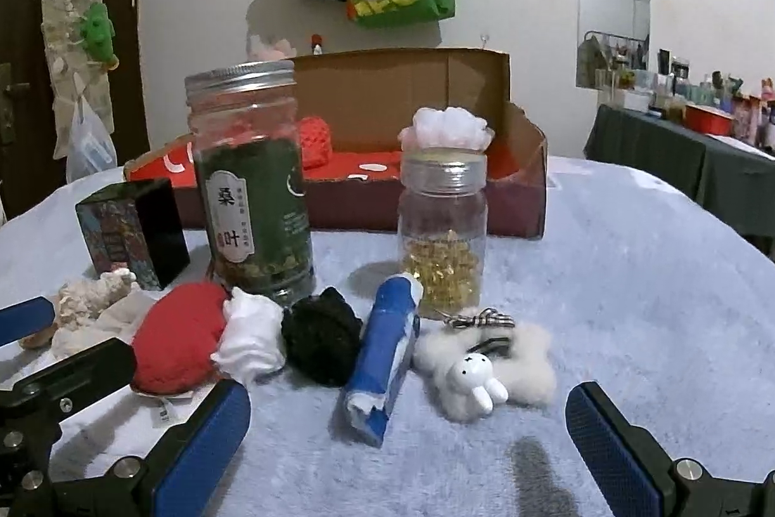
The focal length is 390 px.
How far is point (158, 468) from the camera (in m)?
0.063
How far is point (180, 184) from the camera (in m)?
0.348
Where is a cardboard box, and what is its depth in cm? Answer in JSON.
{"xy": [368, 96], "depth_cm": 47.0}
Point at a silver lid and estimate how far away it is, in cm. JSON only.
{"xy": [428, 170], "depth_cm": 16.3}
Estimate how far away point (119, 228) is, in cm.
19.9
